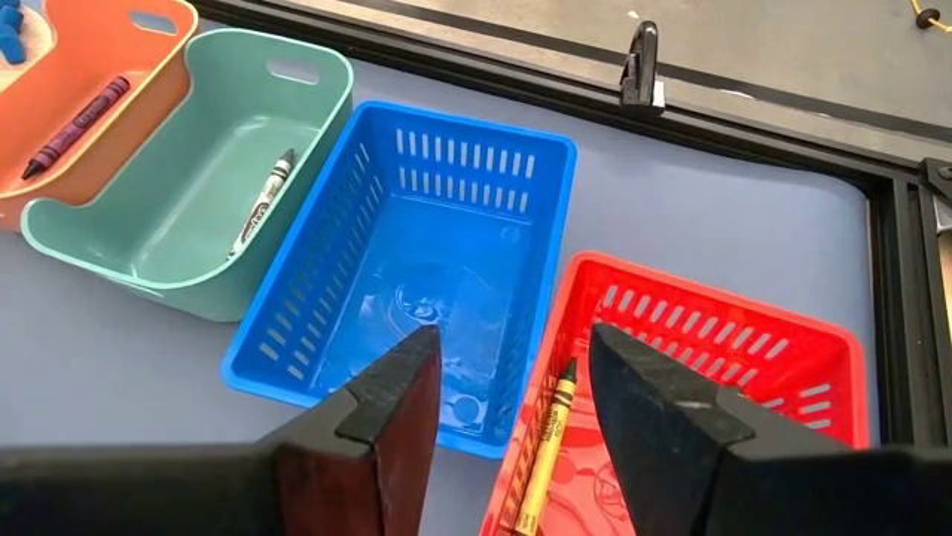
sideways offset the blue tray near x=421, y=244 vs gripper
Options: right: 40 millimetres | left: 40 millimetres

left: 40 millimetres

In the image seen by the wrist camera, must the arm shift upward or downward to aim at the purple crayon near x=54, y=146?
Options: down | up

up

Identify whether the red basket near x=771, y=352 is left or right of the gripper in the image.
Options: right | left

right

How much reach is still needed along the approach axis to get level with the blue tray?
Options: 104 millimetres | 159 millimetres

159 millimetres

